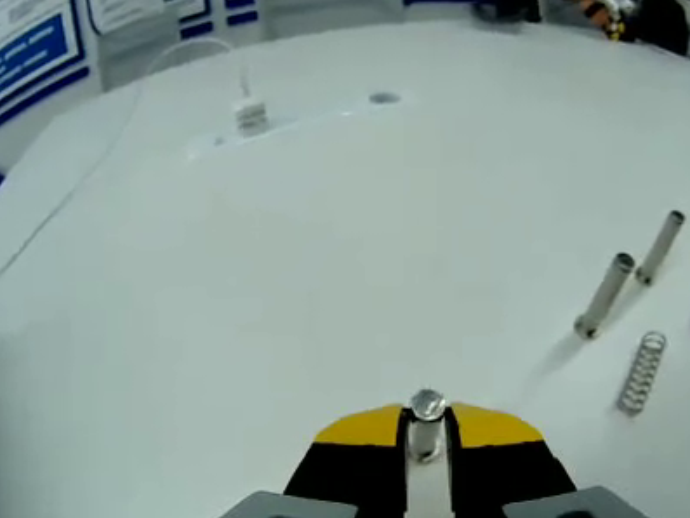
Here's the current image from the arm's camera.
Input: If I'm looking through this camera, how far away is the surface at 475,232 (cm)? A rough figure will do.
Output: 25 cm
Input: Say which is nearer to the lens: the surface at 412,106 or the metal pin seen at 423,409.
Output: the metal pin seen at 423,409
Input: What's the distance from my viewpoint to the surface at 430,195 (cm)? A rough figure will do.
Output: 28 cm
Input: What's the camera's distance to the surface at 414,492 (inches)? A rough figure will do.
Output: 5 in
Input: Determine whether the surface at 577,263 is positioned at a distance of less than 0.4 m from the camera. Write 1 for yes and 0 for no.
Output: 1
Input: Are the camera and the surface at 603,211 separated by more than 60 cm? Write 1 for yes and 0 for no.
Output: 0
